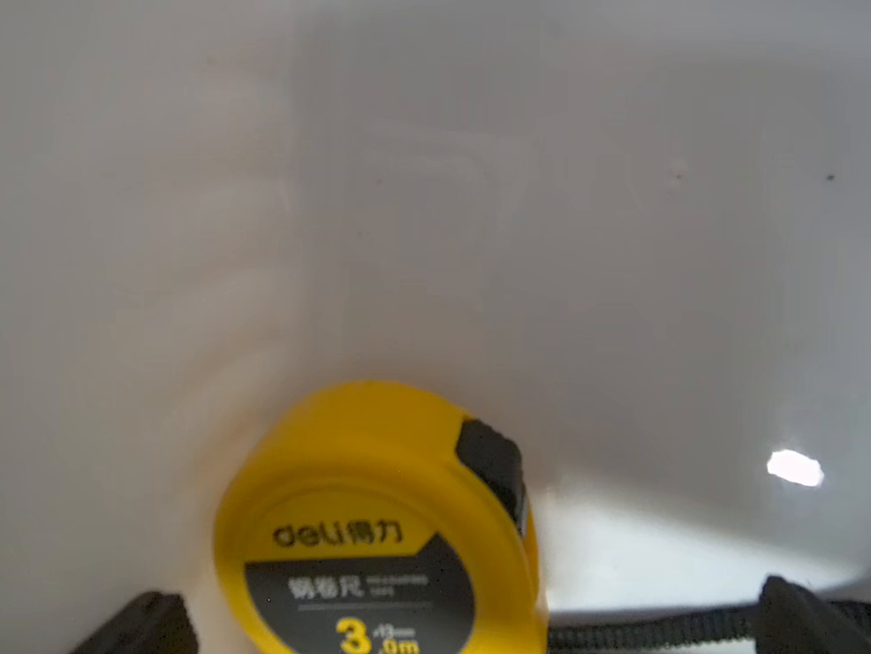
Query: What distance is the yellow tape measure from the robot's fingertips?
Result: About 2.1 centimeters from the yellow tape measure.
